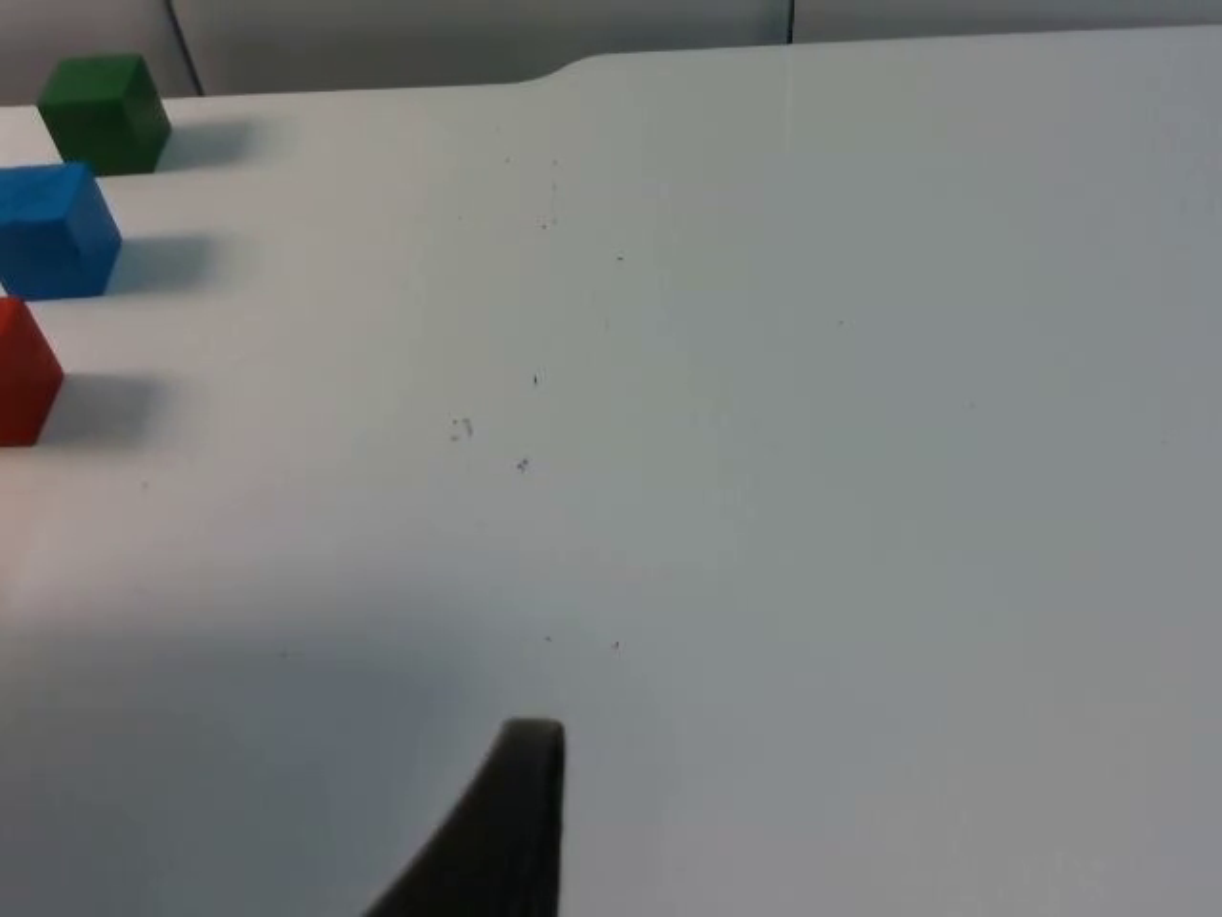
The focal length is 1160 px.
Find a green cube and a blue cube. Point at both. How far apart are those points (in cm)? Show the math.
Green cube: pixel (104, 111), depth ≈ 66.2 cm
Blue cube: pixel (58, 232), depth ≈ 58.8 cm
Gap across the image ≈ 8.4 cm
Depth gap = 66.2 − 58.8 = 7.4 cm
Distance = √(gap across the image² + depth gap²) = √(8.4² + 7.4²) = 11.2 cm
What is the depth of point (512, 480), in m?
0.516
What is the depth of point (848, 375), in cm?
54.6
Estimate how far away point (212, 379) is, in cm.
57.2
